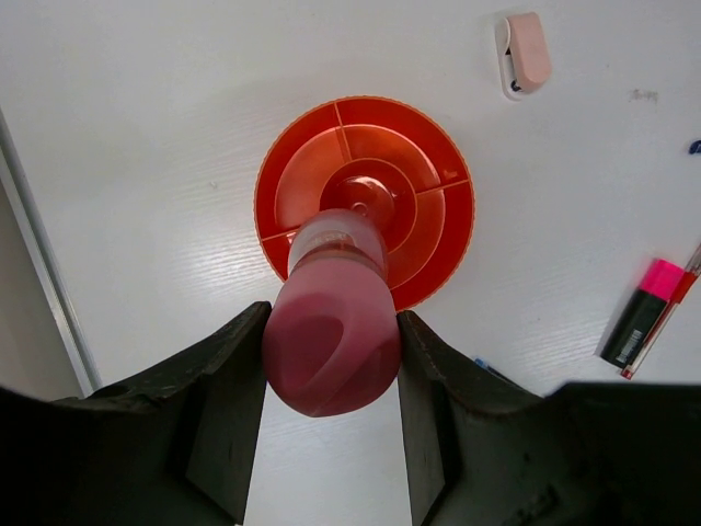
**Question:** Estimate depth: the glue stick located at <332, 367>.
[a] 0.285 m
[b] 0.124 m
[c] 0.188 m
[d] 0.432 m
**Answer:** [b] 0.124 m

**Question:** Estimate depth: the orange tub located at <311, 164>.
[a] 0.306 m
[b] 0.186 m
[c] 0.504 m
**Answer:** [a] 0.306 m

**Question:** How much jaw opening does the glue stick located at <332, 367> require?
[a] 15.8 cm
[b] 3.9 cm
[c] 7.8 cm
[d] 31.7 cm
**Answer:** [b] 3.9 cm

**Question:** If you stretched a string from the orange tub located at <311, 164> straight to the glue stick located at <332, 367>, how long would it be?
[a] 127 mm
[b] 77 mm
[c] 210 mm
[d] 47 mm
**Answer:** [c] 210 mm

